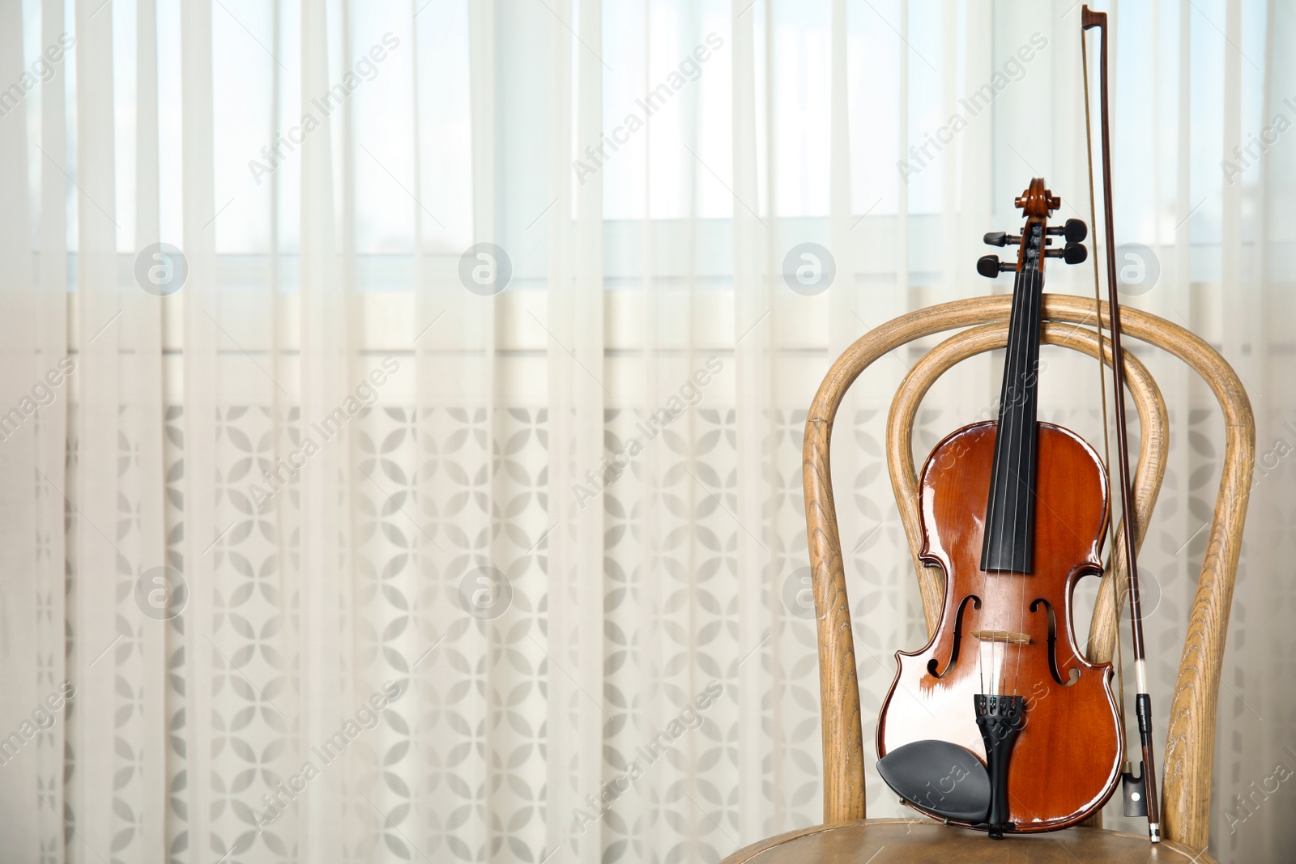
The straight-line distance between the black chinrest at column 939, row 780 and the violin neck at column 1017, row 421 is 32.6 cm.
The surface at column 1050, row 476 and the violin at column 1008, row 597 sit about 11.7 cm from each other.
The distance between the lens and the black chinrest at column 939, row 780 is 100.1 cm.
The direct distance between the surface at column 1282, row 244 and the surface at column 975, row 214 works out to 38.5 cm.
